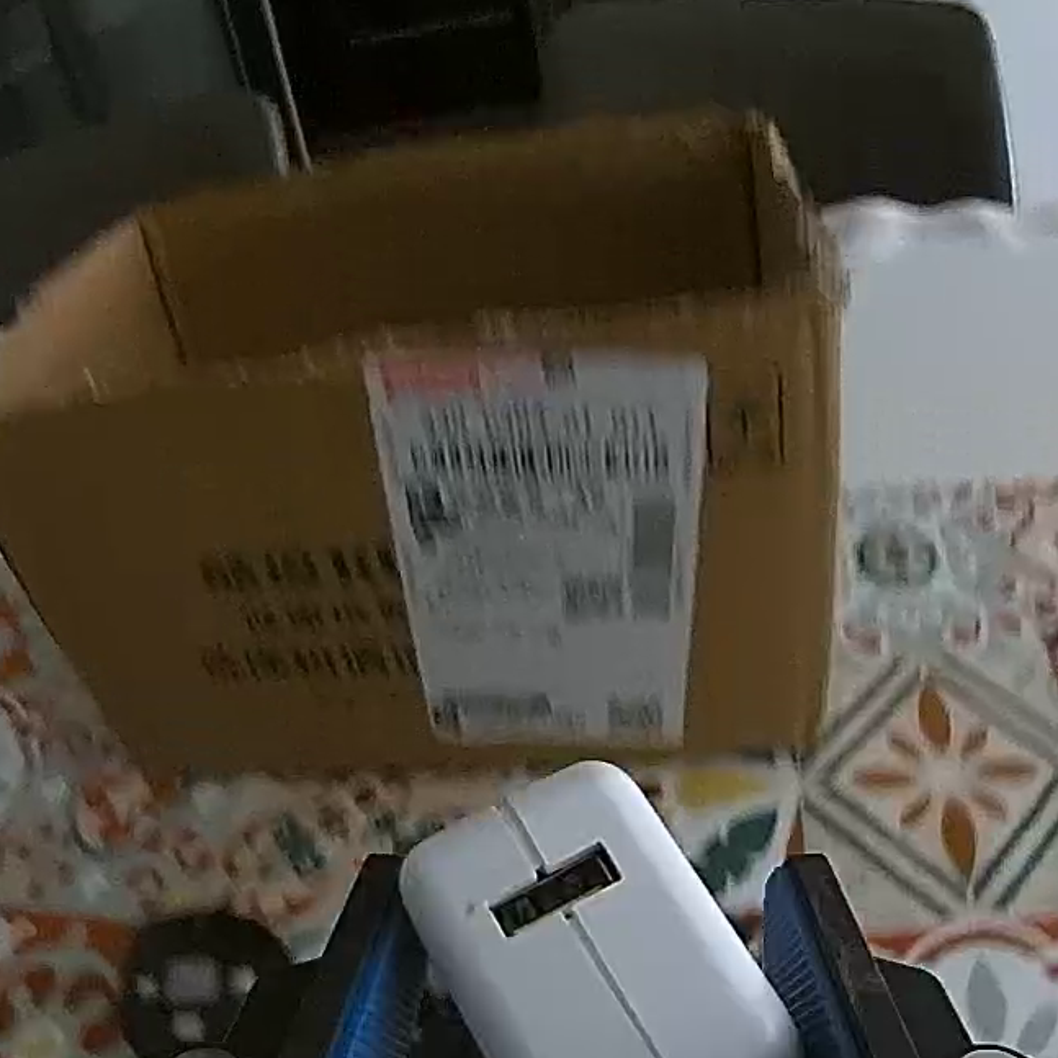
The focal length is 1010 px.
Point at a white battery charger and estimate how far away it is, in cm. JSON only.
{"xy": [582, 947], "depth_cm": 9.5}
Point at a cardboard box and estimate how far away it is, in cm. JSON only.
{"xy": [192, 401], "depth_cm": 21.8}
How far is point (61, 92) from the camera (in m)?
1.407
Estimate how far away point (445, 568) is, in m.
0.249
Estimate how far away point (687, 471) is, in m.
0.224
